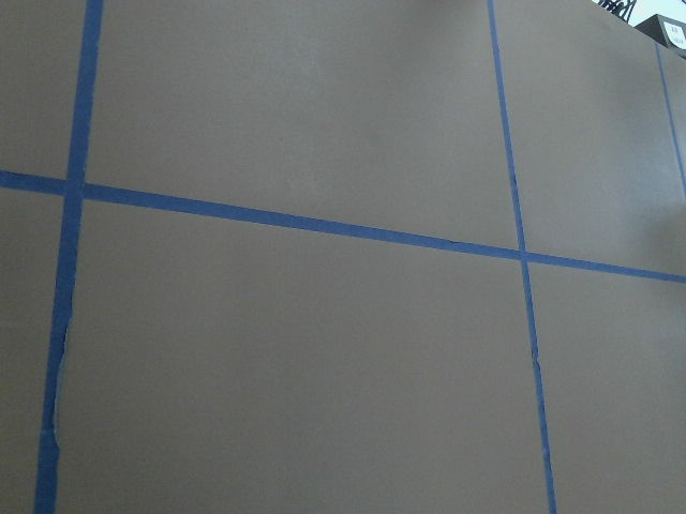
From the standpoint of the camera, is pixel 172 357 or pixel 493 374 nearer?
pixel 172 357

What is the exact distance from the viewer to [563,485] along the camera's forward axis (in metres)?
0.457

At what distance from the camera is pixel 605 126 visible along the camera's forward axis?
647 millimetres

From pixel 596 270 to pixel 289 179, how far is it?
1.261 ft

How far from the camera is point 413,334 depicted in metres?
0.403

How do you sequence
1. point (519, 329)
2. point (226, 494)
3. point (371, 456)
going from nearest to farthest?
point (226, 494) → point (371, 456) → point (519, 329)

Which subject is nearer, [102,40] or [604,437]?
[102,40]

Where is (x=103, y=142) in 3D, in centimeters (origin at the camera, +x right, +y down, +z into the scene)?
(-14.8, -7.2, 30.7)

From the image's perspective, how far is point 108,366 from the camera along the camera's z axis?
0.925ft

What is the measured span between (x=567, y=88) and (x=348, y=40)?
328 millimetres

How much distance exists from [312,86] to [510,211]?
237mm

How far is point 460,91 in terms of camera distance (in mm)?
504

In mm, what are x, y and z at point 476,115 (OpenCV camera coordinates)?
(135, -148, 509)

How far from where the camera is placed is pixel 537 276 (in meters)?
0.504

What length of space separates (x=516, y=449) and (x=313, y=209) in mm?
274

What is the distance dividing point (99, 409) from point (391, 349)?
0.207m

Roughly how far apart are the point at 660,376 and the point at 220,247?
54.2 centimetres

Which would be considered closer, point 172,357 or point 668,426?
point 172,357

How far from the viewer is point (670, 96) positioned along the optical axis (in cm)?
78.3

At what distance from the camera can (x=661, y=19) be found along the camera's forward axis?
0.931 metres

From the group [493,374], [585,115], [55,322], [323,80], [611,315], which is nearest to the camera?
[55,322]

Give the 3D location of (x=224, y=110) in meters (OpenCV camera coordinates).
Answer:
(-0.085, -0.107, 0.357)

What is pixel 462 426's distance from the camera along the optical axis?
409mm
